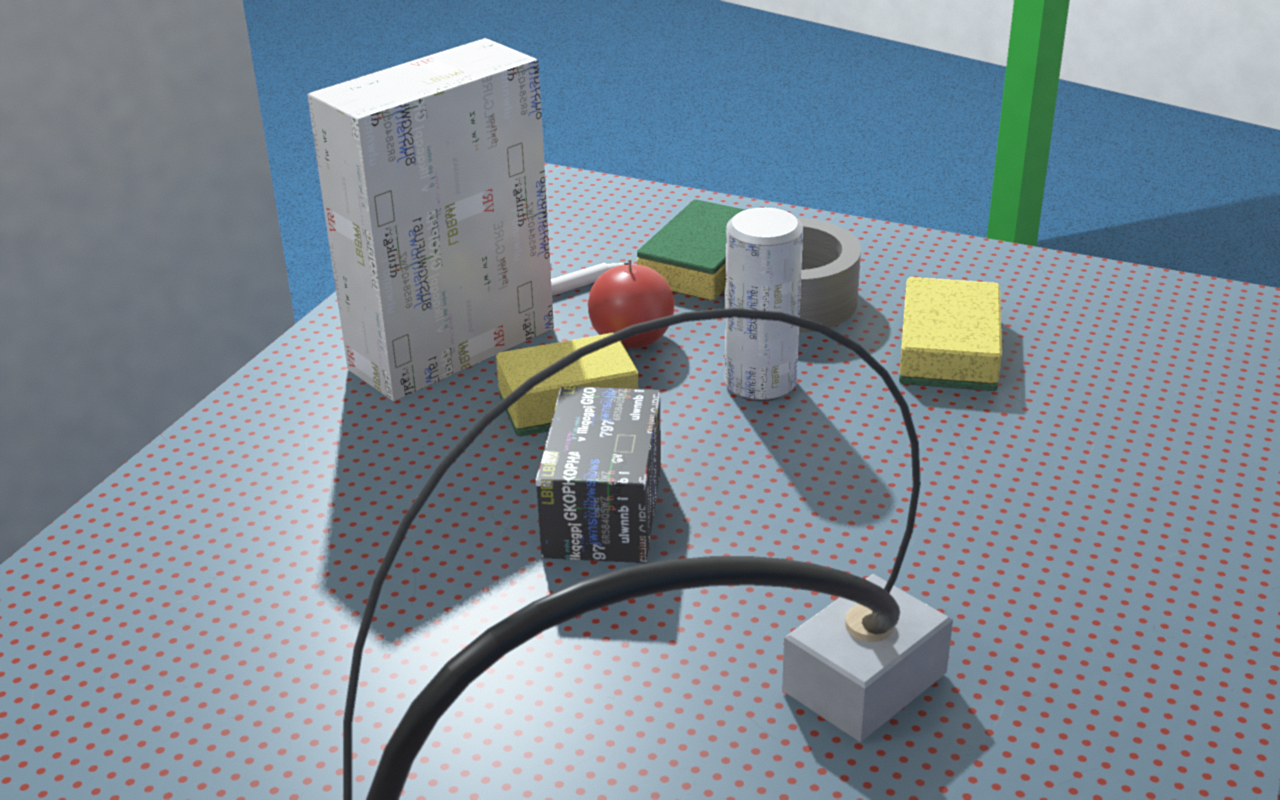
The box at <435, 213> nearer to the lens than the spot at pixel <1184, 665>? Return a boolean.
False

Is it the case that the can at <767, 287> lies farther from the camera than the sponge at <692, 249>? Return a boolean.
False

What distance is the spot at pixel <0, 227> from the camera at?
It's 1.315 meters away.

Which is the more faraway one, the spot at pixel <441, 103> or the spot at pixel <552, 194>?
The spot at pixel <552, 194> sits farther back.

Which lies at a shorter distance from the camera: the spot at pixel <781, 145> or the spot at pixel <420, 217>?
The spot at pixel <420, 217> is nearer the lens.

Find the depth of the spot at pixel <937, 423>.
1.099 meters.

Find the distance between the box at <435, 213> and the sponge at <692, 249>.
The distance is about 0.254 meters.

